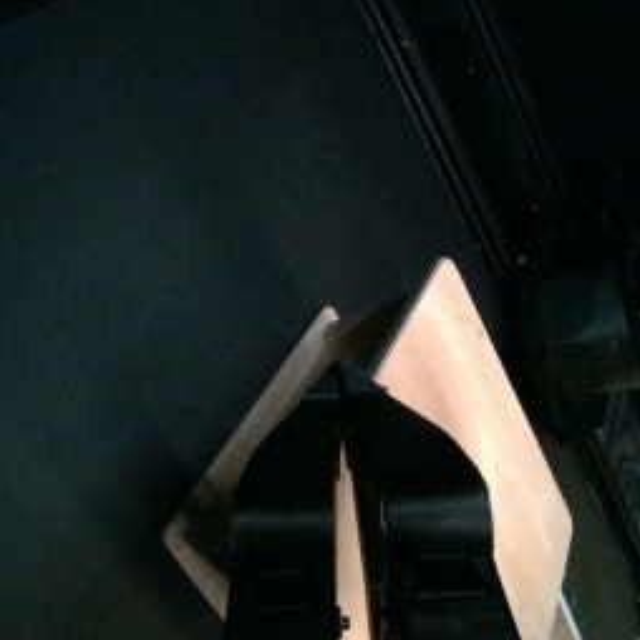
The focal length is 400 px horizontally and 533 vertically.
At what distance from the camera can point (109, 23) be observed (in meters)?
0.200

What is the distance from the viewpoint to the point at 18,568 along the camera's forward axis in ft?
0.515

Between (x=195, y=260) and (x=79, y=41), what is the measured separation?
0.311ft

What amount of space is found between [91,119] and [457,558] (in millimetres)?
209

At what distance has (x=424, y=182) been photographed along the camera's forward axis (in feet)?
1.087

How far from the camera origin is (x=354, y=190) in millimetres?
285

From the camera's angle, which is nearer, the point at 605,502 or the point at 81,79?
the point at 81,79

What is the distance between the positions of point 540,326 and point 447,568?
35.8 centimetres

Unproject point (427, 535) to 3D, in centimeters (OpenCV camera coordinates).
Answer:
(1.9, 2.9, 7.0)

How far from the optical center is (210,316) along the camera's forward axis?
0.701 feet

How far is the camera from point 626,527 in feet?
1.588

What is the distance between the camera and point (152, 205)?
203 millimetres

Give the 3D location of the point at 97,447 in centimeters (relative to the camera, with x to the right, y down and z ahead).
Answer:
(-10.1, 4.3, 17.7)

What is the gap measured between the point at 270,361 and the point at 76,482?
0.342ft

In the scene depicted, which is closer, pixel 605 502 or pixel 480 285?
pixel 480 285

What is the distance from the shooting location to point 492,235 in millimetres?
378

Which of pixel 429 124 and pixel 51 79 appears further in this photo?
pixel 429 124

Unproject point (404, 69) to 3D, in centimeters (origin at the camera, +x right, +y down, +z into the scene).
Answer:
(7.0, -15.7, 32.8)

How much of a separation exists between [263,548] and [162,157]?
7.18 inches

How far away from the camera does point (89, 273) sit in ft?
0.600

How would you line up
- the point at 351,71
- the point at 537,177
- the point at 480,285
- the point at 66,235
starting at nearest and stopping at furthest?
1. the point at 66,235
2. the point at 351,71
3. the point at 480,285
4. the point at 537,177

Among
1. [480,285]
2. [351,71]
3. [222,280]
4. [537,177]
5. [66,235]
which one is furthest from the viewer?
[537,177]

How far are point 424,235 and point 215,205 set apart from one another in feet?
0.579
